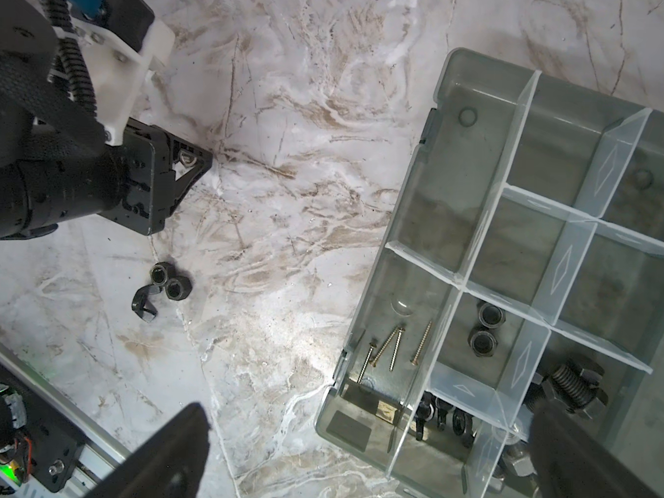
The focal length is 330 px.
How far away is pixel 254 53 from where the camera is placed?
1.049 feet

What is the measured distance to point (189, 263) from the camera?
1.174 ft

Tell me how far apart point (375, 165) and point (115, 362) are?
0.343m

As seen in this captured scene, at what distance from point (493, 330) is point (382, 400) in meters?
0.116

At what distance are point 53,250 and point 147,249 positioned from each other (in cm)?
12.4

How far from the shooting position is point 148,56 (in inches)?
9.32

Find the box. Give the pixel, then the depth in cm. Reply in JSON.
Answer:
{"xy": [481, 153], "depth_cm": 26.4}

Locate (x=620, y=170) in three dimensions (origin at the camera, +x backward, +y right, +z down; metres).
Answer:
(-0.190, 0.185, -0.047)

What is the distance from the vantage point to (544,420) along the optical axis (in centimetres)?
8.3

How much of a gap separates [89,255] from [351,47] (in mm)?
345

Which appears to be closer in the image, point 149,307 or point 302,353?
point 302,353

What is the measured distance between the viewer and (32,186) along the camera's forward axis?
0.658 feet

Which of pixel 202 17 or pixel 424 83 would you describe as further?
pixel 202 17

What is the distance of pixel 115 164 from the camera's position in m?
0.244

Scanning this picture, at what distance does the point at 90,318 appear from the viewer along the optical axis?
401 millimetres

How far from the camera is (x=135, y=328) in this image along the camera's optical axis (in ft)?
1.260

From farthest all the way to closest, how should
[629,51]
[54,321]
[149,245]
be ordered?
[54,321], [149,245], [629,51]

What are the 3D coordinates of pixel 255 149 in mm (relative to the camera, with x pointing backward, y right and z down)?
(-327, -71, -91)
